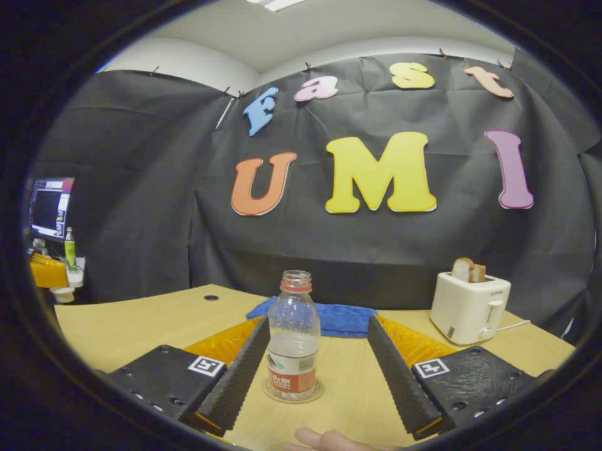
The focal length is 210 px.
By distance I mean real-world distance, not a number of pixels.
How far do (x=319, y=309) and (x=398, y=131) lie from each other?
71.6cm

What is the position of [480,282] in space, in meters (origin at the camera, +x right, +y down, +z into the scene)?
(0.370, 0.135, 0.281)

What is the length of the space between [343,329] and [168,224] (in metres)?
1.060

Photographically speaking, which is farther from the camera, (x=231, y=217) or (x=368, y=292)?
(x=231, y=217)

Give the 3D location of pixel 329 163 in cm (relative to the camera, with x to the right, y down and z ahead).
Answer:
(10.3, -26.6, 72.4)

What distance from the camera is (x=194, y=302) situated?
56.7 centimetres

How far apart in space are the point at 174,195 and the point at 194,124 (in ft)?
2.046

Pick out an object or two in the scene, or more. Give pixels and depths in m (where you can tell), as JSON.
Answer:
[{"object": "round coaster", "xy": [293, 400]}, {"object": "white toaster", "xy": [469, 307], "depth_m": 0.254}, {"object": "water bottle", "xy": [293, 339]}, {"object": "folded blue cloth", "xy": [333, 316], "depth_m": 0.471}]

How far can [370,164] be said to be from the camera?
626mm

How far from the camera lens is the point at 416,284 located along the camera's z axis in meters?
0.511

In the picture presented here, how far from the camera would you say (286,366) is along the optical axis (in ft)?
0.556

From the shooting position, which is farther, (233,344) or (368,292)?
(368,292)

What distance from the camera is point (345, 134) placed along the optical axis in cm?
70.4

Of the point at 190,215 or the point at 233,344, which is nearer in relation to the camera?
the point at 233,344

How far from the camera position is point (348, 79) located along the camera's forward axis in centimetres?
76.3

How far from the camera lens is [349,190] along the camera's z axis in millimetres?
657

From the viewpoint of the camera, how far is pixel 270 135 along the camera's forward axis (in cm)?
95.1

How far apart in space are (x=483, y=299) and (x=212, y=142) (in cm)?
165.7
